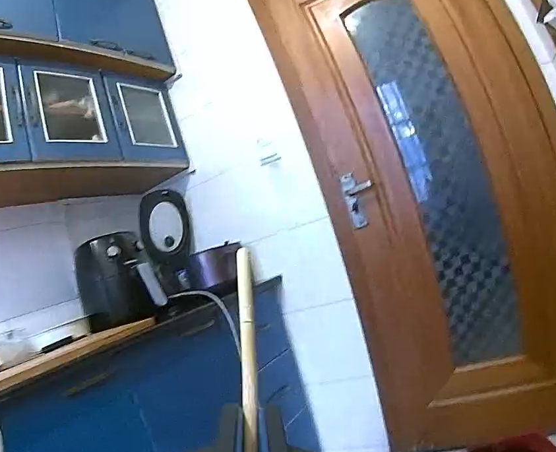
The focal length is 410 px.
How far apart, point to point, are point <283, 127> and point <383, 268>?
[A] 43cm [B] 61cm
B

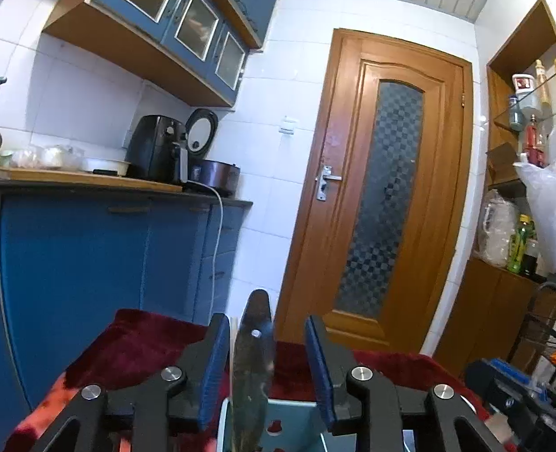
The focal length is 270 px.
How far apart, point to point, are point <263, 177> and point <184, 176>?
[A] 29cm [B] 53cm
B

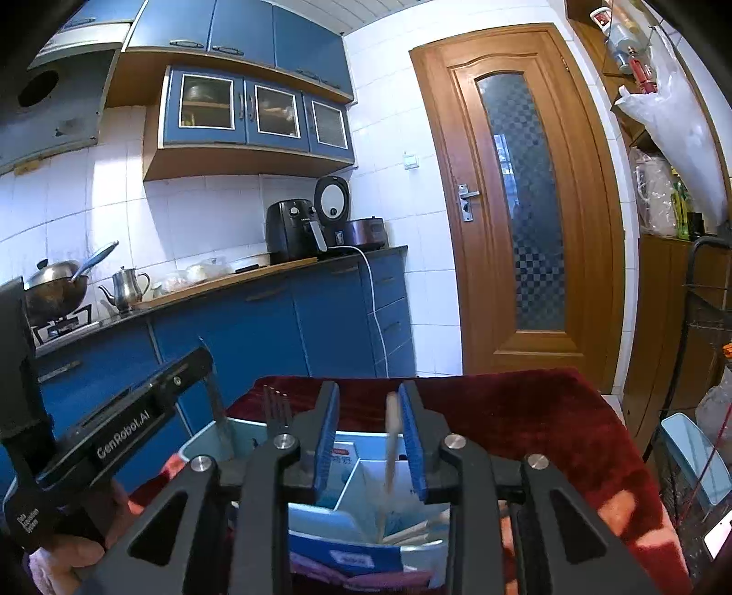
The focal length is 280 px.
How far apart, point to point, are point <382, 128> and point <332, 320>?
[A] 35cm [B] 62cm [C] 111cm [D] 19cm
C

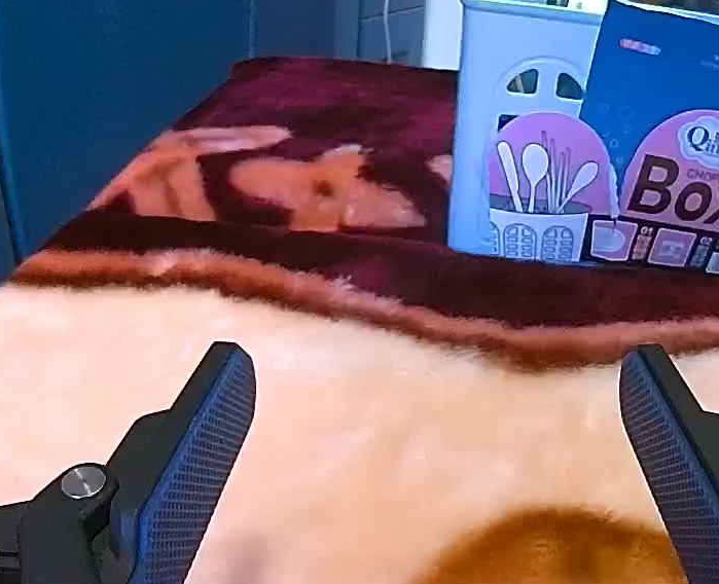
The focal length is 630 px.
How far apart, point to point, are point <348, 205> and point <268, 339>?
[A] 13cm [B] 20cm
A

